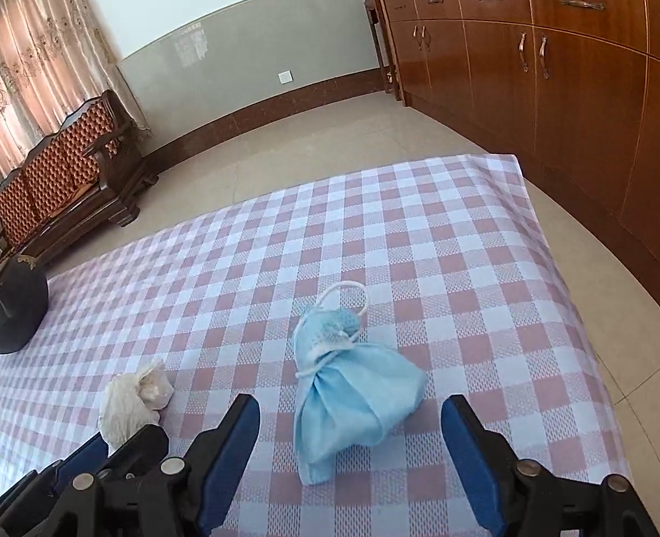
Where in the image do you see a checked tablecloth, and how far from the camera (in mm)? (Use 'null' if it's out of view.)
<427, 243>, 199 mm
Find a crumpled blue face mask. Give the pixel, then the depth in mm. (Use 'null' if it's out of view.)
<351, 378>, 110 mm
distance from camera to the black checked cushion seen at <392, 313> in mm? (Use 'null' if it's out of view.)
null
